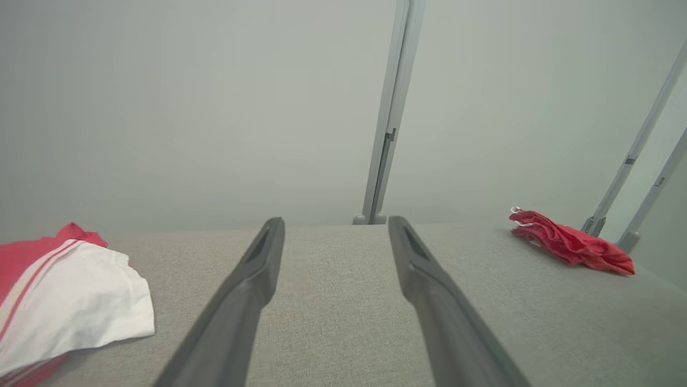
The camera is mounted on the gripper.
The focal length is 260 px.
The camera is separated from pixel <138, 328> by 233 mm.
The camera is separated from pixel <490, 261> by 412 mm.
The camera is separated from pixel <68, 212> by 590 mm.
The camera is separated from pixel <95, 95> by 509 mm.
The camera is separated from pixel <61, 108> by 502 mm.
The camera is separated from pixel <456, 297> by 68 mm.
